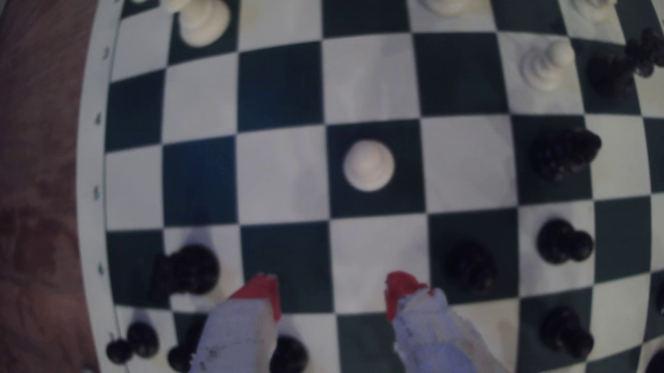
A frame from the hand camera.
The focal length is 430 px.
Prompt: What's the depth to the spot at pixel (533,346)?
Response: 6 in

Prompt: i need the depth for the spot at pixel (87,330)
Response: 7 in

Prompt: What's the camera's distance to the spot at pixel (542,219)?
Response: 6 in

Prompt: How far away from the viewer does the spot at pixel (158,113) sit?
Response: 7 in

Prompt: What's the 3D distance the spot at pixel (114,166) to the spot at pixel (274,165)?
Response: 3 in

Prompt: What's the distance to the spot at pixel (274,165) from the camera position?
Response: 6 in

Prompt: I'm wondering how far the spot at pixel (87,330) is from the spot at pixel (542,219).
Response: 9 in

